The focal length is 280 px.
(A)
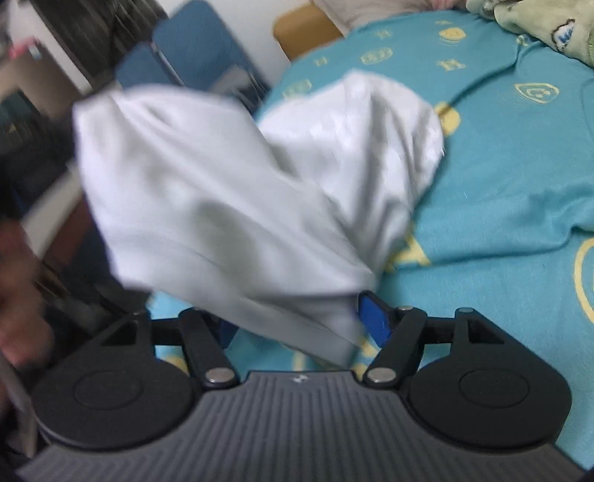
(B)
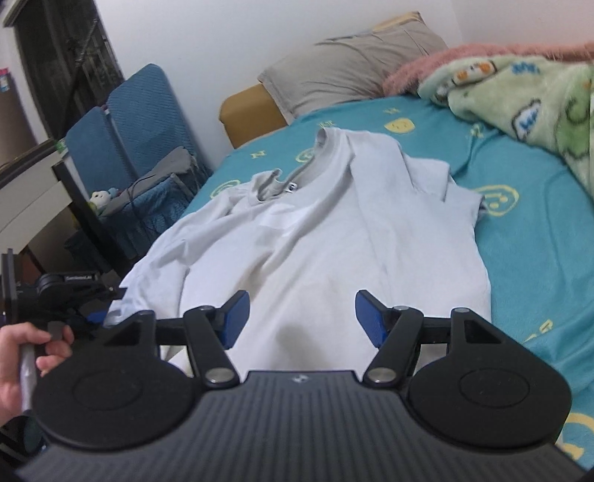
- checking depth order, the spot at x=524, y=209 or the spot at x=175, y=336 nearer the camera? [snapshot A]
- the spot at x=175, y=336
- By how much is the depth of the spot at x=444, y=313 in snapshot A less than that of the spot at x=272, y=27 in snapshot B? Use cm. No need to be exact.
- 69 centimetres
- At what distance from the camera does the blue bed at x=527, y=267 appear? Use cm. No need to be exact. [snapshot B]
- 18 centimetres
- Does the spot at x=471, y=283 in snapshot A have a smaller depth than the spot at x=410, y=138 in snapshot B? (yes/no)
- yes
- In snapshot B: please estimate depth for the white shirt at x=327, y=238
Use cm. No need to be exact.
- 28 centimetres
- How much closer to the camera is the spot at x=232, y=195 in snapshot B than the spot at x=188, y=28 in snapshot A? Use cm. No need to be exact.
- 48 centimetres
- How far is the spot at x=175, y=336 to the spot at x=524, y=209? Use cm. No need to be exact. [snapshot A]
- 22 centimetres
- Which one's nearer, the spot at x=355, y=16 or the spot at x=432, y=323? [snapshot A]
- the spot at x=432, y=323
